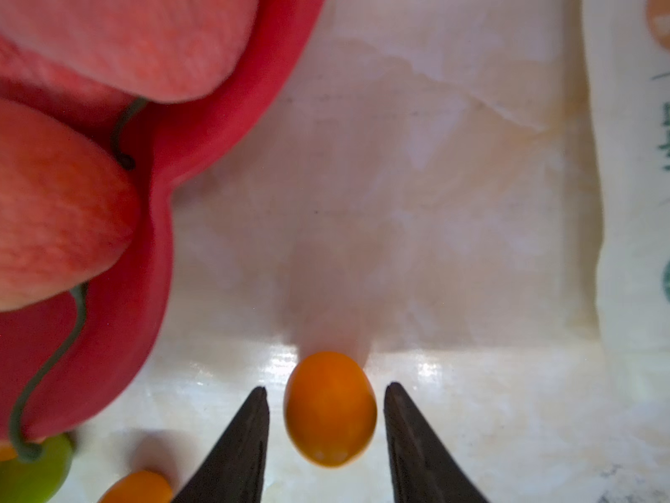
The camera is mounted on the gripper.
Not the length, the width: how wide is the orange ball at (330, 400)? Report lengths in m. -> about 0.03m
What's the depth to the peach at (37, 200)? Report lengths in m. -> about 0.05m
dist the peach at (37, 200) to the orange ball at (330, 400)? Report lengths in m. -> about 0.08m
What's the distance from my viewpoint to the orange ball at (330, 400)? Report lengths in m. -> about 0.09m
